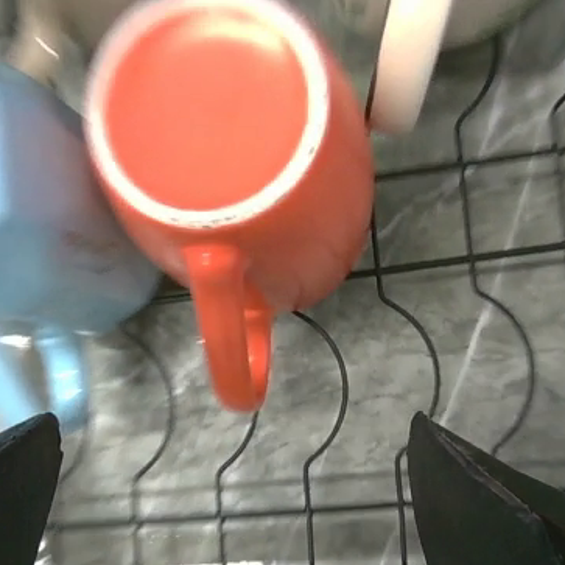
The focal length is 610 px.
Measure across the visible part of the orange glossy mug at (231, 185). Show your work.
Real span ≈ 6.8 cm
Opposite edges: (136, 239), (362, 114)
Span in pixels = √((362 - 136)² + (239 - 114)²) = 258 px
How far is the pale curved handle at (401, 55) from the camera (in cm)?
16.5
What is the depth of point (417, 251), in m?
0.258
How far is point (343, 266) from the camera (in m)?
0.205
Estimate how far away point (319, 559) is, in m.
0.261
